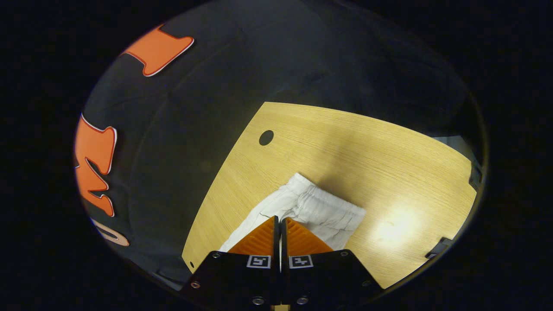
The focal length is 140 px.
Which has the larger depth value, the surface at 229,257 or the gathered waistband located at 322,203? the gathered waistband located at 322,203
nearer the camera? the surface at 337,115 or the surface at 219,93 the surface at 337,115
Does the surface at 254,153 fall at a range of less than 30 inches from the camera? yes
The surface at 220,144 vs the surface at 309,199: how much deeper into the scene is the first? ~9.2 inches
What distance is there between the surface at 374,211 and the surface at 254,153? ~13.8 inches
